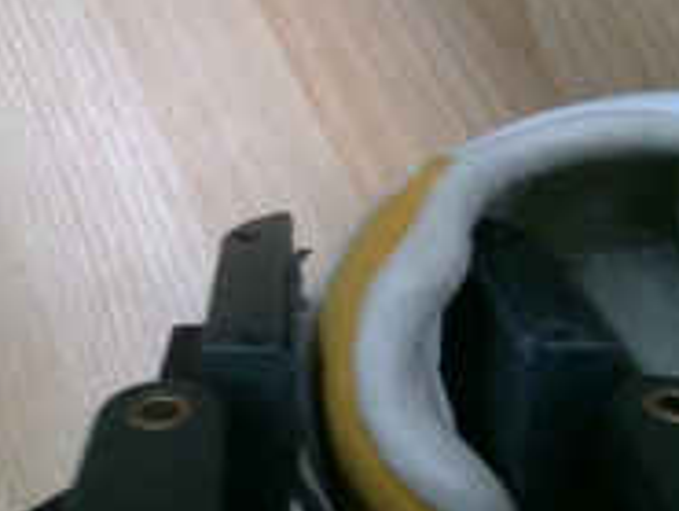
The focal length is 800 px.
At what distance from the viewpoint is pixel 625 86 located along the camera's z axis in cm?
14.2

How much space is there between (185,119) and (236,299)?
73mm

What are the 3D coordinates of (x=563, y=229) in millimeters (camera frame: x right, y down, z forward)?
(33, -4, 118)

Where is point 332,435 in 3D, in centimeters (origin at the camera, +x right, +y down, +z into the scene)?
(-0.1, 1.8, 8.3)

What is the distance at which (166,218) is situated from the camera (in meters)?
0.15

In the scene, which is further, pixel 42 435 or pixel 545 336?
pixel 42 435

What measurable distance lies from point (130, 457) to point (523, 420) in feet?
0.12

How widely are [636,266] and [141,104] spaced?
9.2 cm

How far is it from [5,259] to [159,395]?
8.9 centimetres

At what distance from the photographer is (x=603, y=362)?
0.07m

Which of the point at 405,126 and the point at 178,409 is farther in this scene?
the point at 405,126

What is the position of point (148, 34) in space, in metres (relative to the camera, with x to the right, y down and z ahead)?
(-0.037, -0.043, 0.152)

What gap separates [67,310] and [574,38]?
104 mm

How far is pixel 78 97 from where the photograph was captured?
151 millimetres

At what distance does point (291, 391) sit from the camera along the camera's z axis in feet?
0.26

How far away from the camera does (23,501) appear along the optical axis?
140 millimetres

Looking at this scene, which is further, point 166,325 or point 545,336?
point 166,325

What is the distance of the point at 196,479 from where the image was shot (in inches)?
2.47

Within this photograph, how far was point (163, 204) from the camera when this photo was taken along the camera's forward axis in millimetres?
146

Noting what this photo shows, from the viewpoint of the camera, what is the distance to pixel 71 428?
0.463ft
